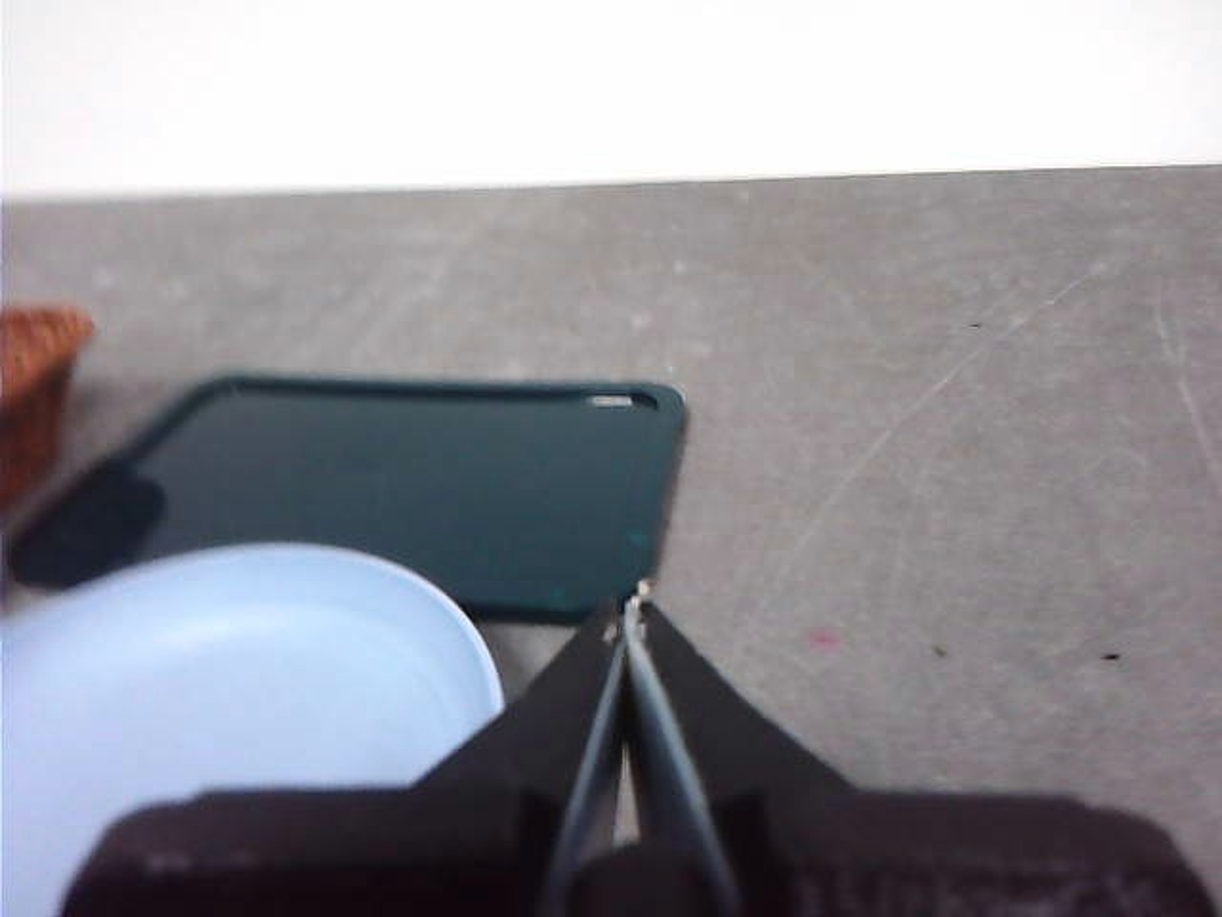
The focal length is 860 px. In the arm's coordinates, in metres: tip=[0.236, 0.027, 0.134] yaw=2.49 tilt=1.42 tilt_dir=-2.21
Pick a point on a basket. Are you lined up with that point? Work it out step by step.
Basket: pixel (39, 365)
Where the gripper would land if it went straight down: below the picture
Gap right in the picture ≈ -0.260 m
Gap up in the picture ≈ 0.254 m
Picture right, in the arm's axes = (cos(yaw), sin(yaw)) = (cos(2.49), sin(2.49)) = (-0.795, 0.606)
Picture up, in the arm's axes = (-sin(yaw), cos(yaw)) = (-0.606, -0.795)
Move = gap right × picture right + gap up × picture up = -0.260 × (-0.795, 0.606) + 0.254 × (-0.606, -0.795) = (0.053, -0.359) m
Target = tip + move = (0.236, 0.027) + (0.053, -0.359) = (0.289, -0.332) m
Distance to move = √(0.053² + (-0.359)²) = 0.363 m
Lined up (within 0.02 m)? 0.363 ≥ 0.02, so no
